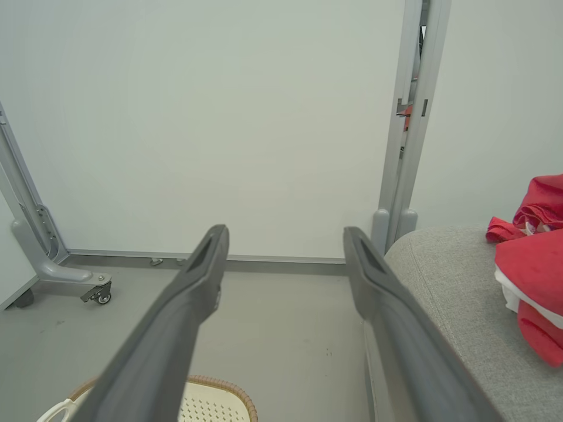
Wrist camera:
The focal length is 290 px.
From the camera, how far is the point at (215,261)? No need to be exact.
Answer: 9 cm
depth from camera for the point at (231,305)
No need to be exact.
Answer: 77 cm
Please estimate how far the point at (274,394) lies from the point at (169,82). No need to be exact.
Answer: 69 cm
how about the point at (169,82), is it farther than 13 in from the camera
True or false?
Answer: True
